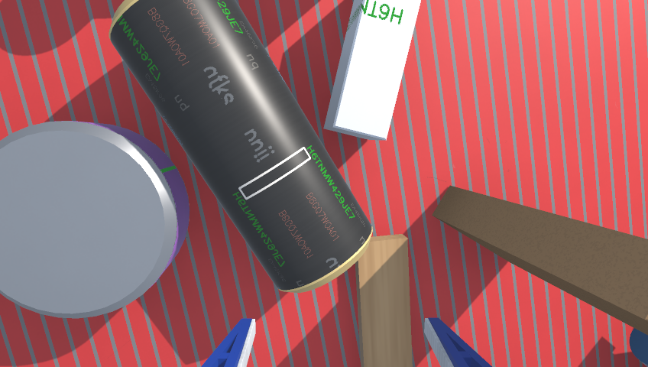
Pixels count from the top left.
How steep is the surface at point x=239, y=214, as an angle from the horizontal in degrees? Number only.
48
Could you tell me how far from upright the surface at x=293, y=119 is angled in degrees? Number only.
40
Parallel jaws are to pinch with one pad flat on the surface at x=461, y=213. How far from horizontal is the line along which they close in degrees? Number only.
0
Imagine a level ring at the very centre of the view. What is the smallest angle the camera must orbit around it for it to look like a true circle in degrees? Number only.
10
